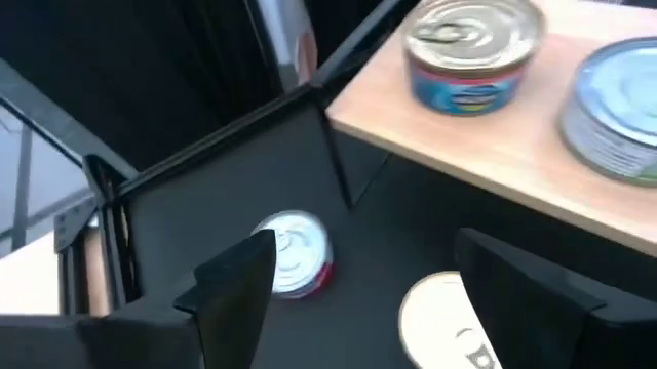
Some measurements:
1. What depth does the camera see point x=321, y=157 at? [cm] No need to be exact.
43 cm
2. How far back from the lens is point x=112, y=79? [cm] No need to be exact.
104 cm
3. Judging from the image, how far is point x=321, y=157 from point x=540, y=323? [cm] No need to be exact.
37 cm
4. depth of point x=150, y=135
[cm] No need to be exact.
122 cm
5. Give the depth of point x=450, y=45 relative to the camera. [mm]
211 mm
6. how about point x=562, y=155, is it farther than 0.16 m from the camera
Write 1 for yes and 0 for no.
1
